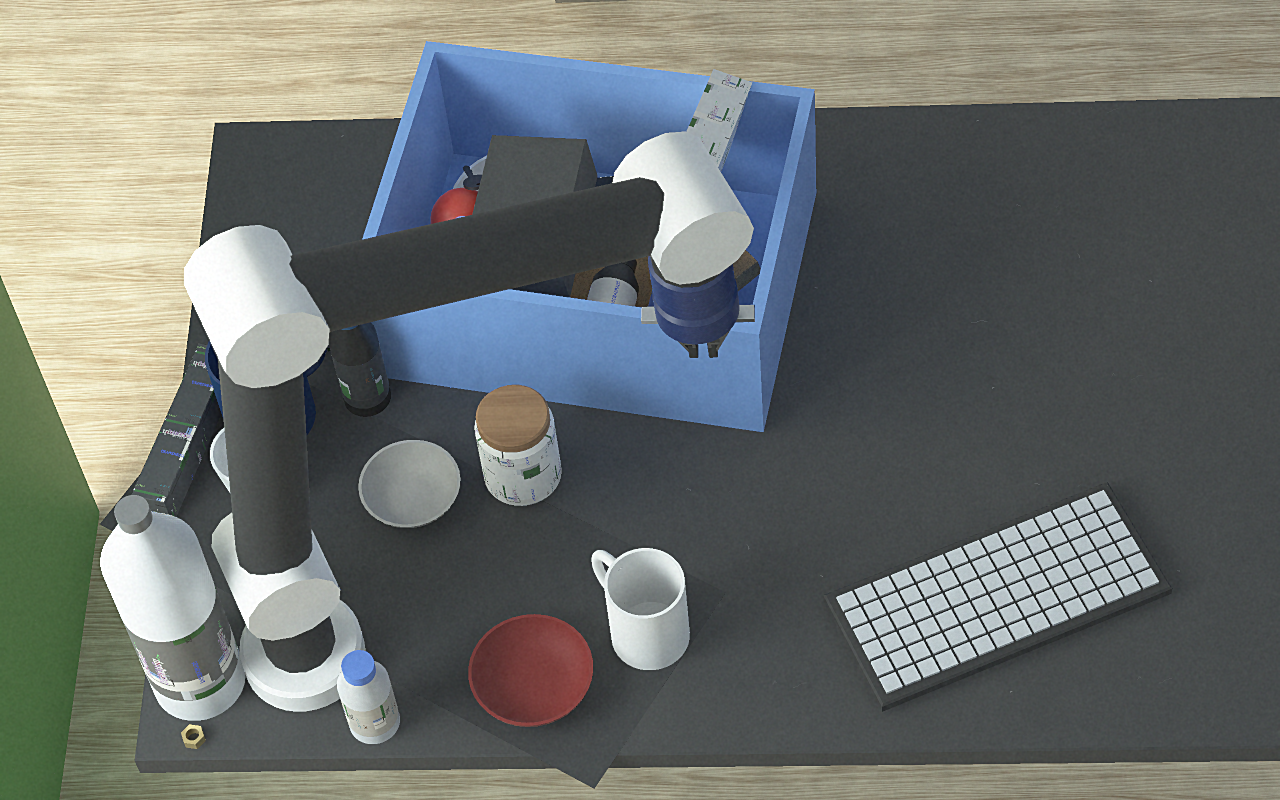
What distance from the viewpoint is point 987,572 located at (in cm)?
273.4

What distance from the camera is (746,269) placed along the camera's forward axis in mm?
2884

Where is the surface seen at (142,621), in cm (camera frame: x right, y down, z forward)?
(-44.0, 19.6, 255.9)

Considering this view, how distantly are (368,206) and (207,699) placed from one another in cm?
60.7

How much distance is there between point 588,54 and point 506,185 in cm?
140.8

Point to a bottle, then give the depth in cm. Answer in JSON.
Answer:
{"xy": [172, 611], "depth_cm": 254.8}

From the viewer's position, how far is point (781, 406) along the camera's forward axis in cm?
287.0

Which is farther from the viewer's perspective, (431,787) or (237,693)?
(431,787)

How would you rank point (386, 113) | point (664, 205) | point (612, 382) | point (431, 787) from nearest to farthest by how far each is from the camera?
point (664, 205), point (612, 382), point (431, 787), point (386, 113)

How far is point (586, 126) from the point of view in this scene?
297.9 centimetres

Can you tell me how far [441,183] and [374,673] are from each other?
0.632 meters

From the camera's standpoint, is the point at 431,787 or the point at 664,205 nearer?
the point at 664,205

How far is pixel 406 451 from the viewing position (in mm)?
2844

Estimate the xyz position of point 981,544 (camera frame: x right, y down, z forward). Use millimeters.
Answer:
(325, 138, 2754)

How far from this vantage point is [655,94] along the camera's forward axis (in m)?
2.911

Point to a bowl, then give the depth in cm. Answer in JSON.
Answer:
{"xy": [530, 670], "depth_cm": 271.9}

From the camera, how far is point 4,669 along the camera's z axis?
3365 millimetres

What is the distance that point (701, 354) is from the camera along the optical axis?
108.71 inches

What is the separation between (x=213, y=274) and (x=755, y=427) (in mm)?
744
